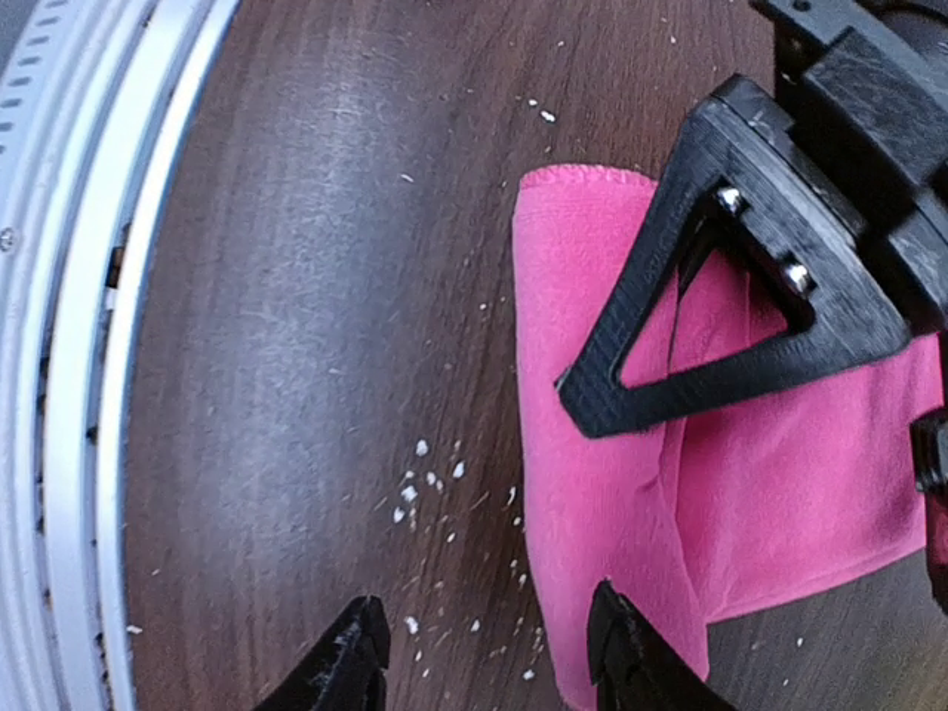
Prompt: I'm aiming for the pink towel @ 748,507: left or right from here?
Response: right

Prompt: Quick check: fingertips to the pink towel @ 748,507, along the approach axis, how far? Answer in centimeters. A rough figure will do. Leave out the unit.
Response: 5

